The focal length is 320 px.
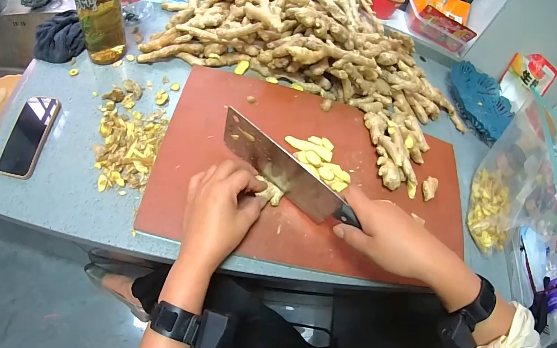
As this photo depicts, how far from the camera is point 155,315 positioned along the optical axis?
29.9 centimetres

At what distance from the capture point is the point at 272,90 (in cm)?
52.7

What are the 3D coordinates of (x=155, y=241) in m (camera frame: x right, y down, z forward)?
(-0.158, 0.088, 0.379)

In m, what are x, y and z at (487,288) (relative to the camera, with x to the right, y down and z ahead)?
(0.238, 0.124, 0.279)

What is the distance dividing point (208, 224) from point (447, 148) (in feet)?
1.629

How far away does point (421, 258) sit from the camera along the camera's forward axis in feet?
0.957

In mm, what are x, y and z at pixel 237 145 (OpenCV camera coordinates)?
(-56, -39, 422)

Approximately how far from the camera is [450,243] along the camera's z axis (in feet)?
1.590

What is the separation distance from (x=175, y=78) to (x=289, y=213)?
301mm

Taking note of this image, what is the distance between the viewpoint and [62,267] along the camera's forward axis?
1.013 m

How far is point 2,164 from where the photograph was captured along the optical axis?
0.347m

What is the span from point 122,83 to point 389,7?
0.615m

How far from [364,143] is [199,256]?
334mm

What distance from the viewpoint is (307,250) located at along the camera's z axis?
41.6 cm

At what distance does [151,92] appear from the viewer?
47.7 centimetres

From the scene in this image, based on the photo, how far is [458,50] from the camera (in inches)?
28.50

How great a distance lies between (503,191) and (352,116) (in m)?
0.379

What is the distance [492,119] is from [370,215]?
67.9cm
